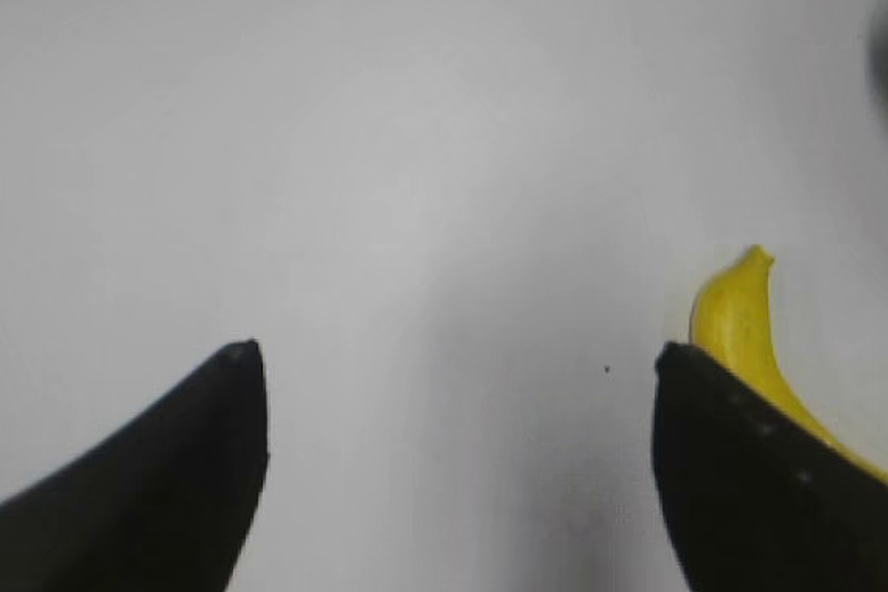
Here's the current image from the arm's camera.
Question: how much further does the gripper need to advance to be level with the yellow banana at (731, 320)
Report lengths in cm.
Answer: 22.4

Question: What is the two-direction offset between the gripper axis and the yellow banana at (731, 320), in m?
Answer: right by 0.134, down by 0.112

